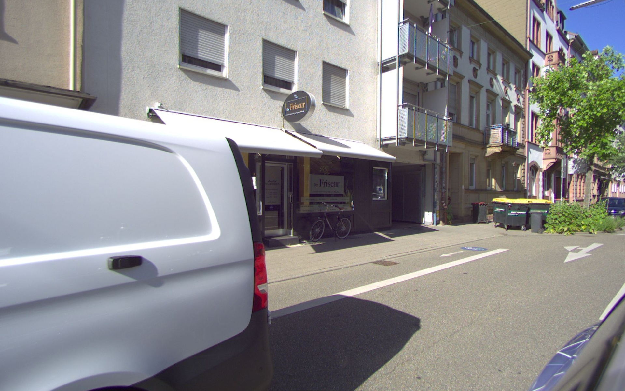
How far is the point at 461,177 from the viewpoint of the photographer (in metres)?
16.7

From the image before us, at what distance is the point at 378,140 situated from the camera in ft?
39.8

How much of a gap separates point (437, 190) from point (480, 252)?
6.41 metres

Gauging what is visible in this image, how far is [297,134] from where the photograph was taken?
353 inches

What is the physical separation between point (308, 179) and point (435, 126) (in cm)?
560

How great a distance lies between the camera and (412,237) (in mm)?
10954

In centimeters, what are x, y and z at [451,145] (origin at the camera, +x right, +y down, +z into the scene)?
(690, -213, 1559)

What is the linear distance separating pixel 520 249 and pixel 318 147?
6401 millimetres

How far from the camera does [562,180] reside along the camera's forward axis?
30777 millimetres

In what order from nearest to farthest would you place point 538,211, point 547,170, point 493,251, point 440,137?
point 493,251 < point 440,137 < point 538,211 < point 547,170

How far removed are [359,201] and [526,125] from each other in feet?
60.7

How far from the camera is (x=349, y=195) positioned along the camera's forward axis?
11.4 m

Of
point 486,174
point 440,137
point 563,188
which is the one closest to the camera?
point 440,137

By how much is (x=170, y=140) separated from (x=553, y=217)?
57.2 feet

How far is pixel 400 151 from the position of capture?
1308 centimetres

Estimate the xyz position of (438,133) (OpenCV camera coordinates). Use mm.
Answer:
(5005, -2143, 12373)

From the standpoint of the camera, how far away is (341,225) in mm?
10383

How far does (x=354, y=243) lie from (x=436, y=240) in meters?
3.14

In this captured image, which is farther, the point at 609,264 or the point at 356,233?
the point at 356,233

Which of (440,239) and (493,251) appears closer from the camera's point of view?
(493,251)

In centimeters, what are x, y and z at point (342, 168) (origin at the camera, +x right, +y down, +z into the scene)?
(119, -76, 1120)

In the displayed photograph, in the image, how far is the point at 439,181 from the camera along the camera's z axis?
1513 centimetres

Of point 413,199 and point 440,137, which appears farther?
point 413,199
